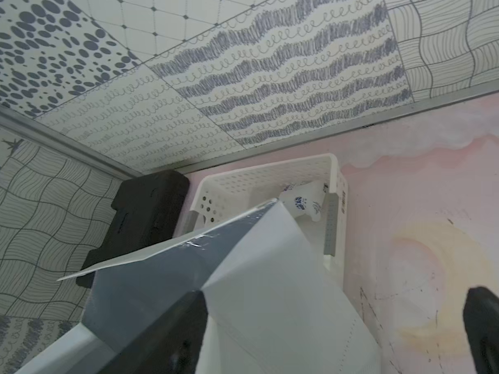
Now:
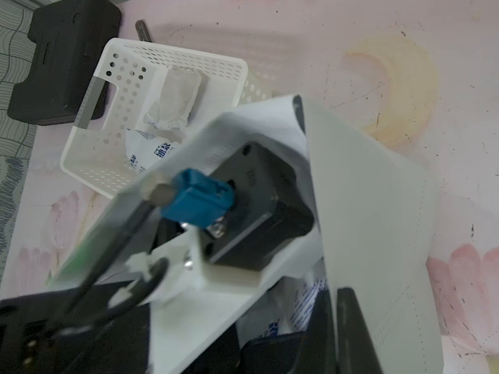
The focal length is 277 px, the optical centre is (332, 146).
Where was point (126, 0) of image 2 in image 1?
[195, 170]
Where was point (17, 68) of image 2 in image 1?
[95, 231]
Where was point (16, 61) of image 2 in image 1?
[96, 223]
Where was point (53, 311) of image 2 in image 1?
moved
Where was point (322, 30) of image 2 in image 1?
[369, 211]
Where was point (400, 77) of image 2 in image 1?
[454, 268]
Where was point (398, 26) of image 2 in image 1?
[443, 213]
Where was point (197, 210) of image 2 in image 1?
moved
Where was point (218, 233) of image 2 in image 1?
moved
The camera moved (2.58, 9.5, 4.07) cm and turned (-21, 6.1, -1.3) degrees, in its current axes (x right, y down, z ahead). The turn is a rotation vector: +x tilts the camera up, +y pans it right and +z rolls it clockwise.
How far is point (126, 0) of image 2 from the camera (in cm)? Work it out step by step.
Same point in image 1: (195, 170)
Lens distortion: small, but non-square pixels can throw off triangulation
Depth by eye ≈ 62.2 cm
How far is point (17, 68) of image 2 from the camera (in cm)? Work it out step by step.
Same point in image 1: (95, 231)
Lens distortion: small, but non-square pixels can throw off triangulation
Depth by eye ≈ 62.3 cm
